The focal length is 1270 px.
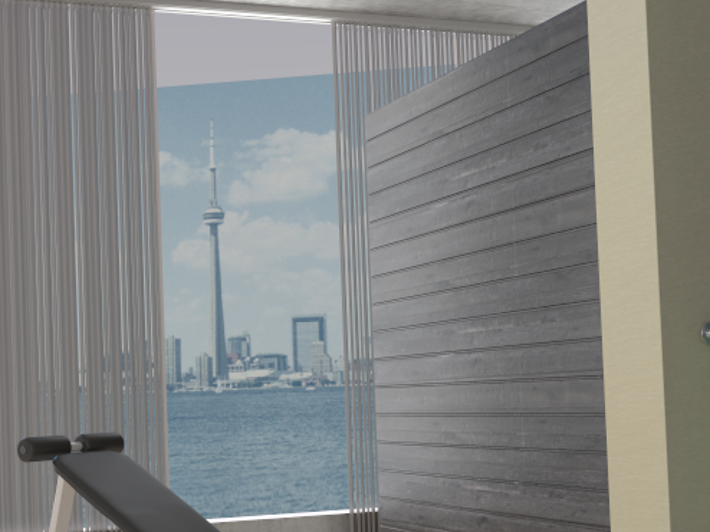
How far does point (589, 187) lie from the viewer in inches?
172

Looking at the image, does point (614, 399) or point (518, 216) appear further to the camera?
point (518, 216)

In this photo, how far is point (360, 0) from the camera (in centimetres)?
632

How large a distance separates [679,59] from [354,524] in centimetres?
404

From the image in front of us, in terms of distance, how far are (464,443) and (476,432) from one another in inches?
4.1

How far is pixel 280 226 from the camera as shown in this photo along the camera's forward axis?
3573 centimetres

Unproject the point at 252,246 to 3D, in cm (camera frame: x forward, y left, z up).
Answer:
(3575, 289, 54)

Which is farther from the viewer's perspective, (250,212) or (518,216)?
(250,212)

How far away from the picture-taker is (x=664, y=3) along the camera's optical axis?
2.68 meters

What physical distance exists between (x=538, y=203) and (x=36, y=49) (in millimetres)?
2592

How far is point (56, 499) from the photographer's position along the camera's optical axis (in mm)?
4306

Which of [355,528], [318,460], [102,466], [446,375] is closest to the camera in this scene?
[102,466]

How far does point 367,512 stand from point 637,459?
3.81 m

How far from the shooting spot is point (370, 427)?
20.8ft

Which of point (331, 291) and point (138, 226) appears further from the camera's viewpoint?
point (331, 291)

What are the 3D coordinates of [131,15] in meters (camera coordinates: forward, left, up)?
(6.06, 1.06, 1.18)

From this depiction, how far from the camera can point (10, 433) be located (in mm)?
5605

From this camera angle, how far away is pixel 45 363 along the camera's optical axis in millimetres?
5752

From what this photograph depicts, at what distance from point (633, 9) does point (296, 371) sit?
32870 mm

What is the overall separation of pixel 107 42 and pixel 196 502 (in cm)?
3040

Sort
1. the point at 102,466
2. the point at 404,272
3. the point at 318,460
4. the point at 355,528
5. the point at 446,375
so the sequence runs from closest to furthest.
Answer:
1. the point at 102,466
2. the point at 446,375
3. the point at 404,272
4. the point at 355,528
5. the point at 318,460

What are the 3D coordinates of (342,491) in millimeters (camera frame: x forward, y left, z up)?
(34858, 334, -6193)

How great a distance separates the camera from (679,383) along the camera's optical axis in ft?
8.52
